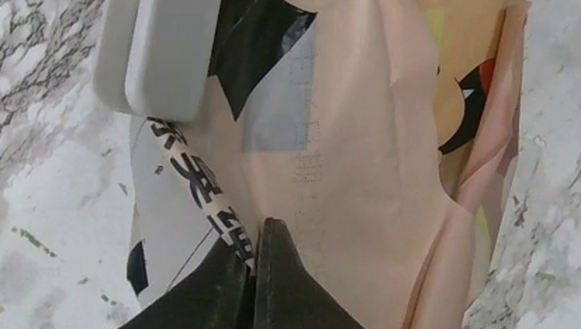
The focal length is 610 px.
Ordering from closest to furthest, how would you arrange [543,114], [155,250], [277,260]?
[277,260]
[155,250]
[543,114]

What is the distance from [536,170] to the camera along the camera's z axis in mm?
272

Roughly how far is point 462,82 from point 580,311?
0.531ft

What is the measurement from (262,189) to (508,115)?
7.9 cm

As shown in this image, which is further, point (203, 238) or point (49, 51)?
point (49, 51)

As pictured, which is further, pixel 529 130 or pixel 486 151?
pixel 529 130

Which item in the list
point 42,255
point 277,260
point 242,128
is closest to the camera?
point 277,260

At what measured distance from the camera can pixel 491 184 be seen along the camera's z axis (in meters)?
0.175

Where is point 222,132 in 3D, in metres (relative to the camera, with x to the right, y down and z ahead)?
(-0.016, -0.008, 0.148)

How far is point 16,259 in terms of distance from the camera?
0.319 meters

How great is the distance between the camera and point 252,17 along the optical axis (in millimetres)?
149

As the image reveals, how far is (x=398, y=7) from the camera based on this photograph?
0.493 ft

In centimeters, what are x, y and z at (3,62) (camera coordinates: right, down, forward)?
(-14.3, -5.1, 30.0)

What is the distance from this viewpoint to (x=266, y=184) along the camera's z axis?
15.0 cm

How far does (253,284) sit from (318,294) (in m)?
0.015

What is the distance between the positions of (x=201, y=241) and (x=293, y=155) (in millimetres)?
32

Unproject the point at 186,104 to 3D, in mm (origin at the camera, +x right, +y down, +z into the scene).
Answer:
(-21, -12, 123)

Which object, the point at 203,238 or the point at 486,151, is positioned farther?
the point at 486,151

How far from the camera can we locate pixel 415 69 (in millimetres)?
155

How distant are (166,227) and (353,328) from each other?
95 mm

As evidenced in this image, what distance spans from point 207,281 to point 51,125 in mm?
230

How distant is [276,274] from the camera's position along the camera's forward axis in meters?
0.105

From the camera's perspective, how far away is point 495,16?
0.585 ft
